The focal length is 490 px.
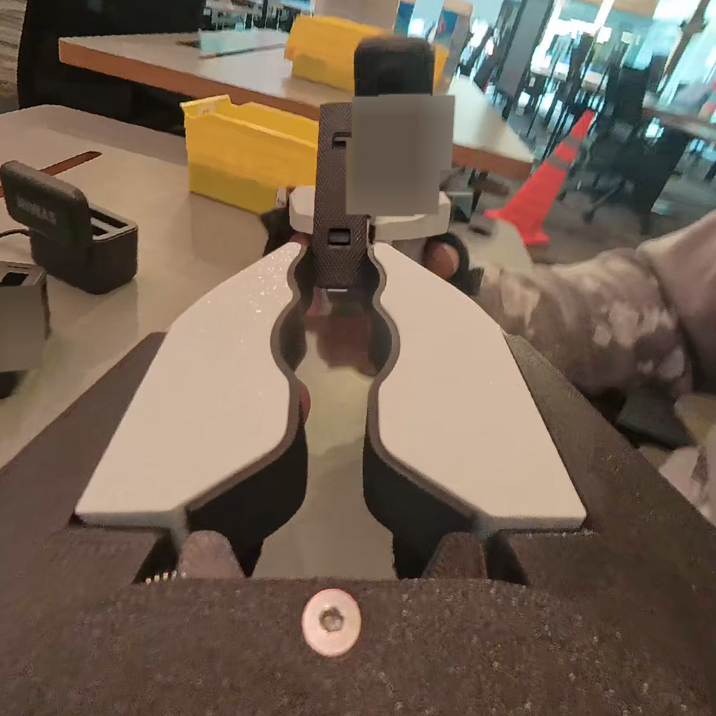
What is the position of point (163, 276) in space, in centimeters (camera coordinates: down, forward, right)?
(-7.6, 41.3, -17.4)

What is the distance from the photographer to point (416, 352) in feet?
0.299

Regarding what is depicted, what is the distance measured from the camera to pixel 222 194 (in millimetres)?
549

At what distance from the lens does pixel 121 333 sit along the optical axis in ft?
1.134

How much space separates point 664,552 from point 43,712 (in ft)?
0.223

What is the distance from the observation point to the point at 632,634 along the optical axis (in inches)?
2.31

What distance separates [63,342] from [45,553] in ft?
1.031

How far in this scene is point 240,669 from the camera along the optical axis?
50 mm

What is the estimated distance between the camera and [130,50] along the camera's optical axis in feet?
2.311

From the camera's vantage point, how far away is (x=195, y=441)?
74 mm

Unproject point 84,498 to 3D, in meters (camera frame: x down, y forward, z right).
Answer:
(0.017, 0.066, -0.036)

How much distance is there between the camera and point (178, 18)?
3.444 ft

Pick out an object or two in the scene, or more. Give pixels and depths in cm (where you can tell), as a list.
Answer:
- yellow bin [249,158]: 50.8 cm
- thin black battery [334,208]
- orange cone [551,184]: 249.0 cm
